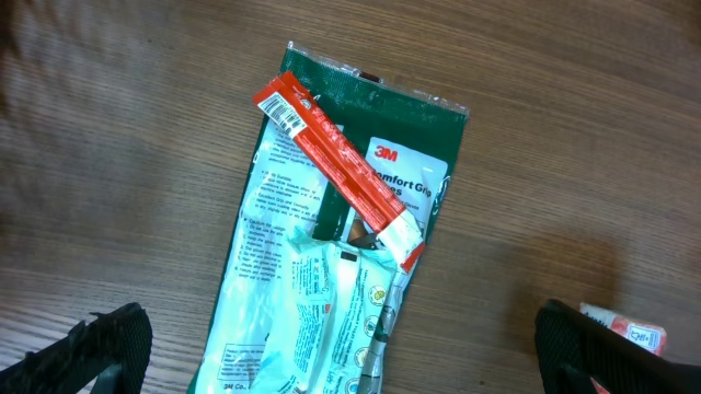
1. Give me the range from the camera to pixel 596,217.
28.1 cm
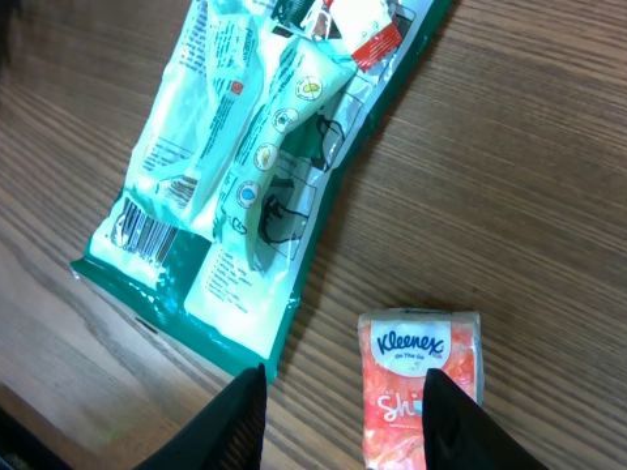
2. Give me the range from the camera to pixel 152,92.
27.3 cm
